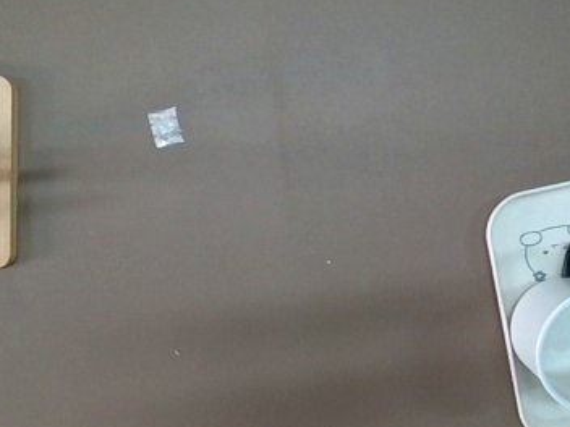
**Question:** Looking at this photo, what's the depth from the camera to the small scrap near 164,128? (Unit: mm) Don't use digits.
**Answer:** five hundred thirty-six millimetres

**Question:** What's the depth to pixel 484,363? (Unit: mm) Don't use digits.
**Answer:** five hundred thirty millimetres

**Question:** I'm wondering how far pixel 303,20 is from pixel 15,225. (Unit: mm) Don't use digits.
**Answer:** two hundred ninety-eight millimetres

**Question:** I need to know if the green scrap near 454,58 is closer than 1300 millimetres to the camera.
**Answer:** not in the image

